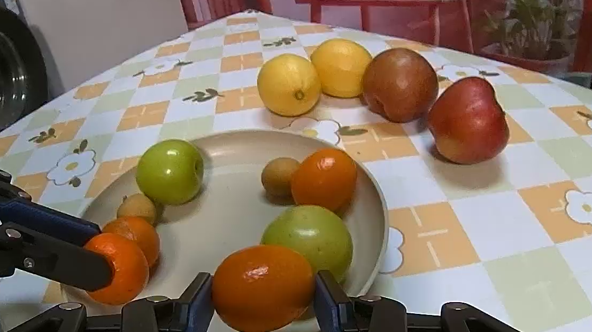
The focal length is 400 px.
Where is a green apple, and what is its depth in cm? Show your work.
Location: (170, 169)
Opposite edges: (136, 172), (203, 172)
Span in pixels = 203 - 136 = 67 px
True span ≈ 4.7 cm
Distance from the camera = focal length × true span / span in pixels = 400 × 4.7 / 67 = 28.1 cm
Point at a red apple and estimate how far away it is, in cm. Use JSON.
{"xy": [468, 124], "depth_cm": 24.0}
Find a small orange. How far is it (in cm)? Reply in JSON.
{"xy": [262, 287], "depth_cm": 13.2}
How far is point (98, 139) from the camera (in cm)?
40.2
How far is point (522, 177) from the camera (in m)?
0.252
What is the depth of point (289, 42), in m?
0.537
